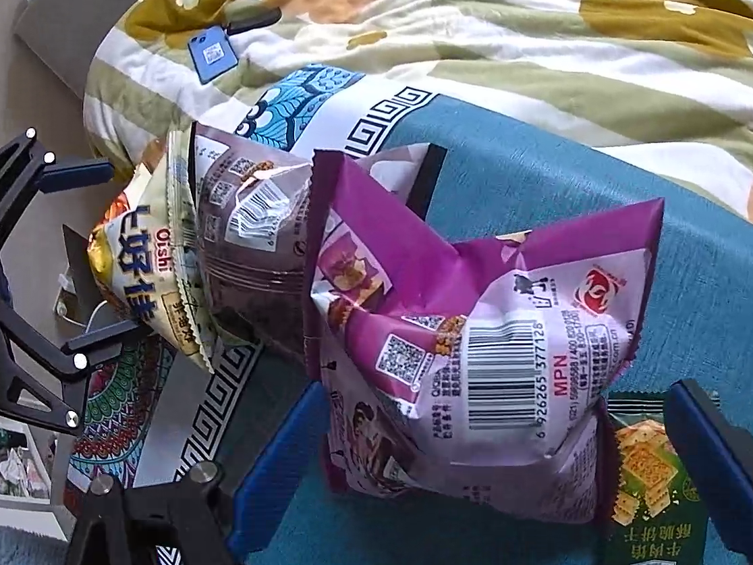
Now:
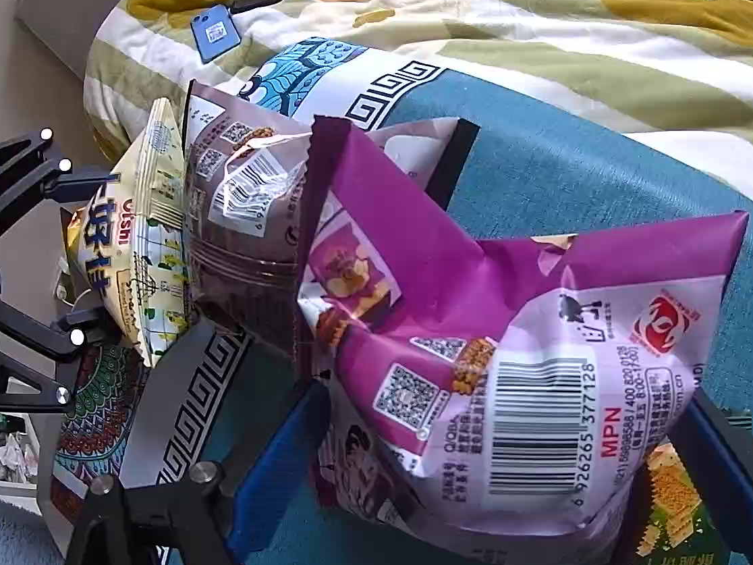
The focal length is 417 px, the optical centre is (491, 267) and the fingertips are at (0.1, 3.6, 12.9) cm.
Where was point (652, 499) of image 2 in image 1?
[629, 470]
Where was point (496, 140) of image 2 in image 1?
[483, 159]
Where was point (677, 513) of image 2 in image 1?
[653, 485]
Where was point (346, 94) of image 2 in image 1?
[347, 119]
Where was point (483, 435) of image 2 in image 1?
[460, 381]
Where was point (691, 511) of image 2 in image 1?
[666, 483]
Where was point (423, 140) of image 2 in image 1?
[401, 163]
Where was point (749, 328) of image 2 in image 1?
[715, 319]
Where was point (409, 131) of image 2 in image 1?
[389, 157]
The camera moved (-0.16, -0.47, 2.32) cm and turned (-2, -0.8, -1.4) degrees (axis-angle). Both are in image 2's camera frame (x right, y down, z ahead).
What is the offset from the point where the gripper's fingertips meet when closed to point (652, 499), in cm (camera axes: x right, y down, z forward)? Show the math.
In image 1: (629, 470)
Lens distortion: too large to triangulate
Depth by eye ≈ 11.7 cm
Right of the camera ≈ 5.4 cm
Down from the camera ≈ 7.8 cm
Offset = (right, down, depth) - fingertips = (5.4, 7.8, 11.7) - (0.1, 3.6, 12.9) = (5.3, 4.2, -1.2) cm
If I closed now, would that point be between the fingertips? no
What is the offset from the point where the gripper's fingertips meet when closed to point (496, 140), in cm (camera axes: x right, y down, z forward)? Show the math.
In image 1: (483, 159)
Lens distortion: small
With the camera's turn undone = (483, 159) rotated by (2, 0.8, 1.4) degrees = (492, 143)
Shift in x = 492 - 496 = -4 px, too small to triangulate
Depth by eye ≈ 18.6 cm
Right of the camera ≈ 0.2 cm
Down from the camera ≈ -5.9 cm
Offset = (right, down, depth) - fingertips = (0.2, -5.9, 18.6) - (0.1, 3.6, 12.9) = (0.1, -9.5, 5.7) cm
If I closed now, would that point be between the fingertips? no
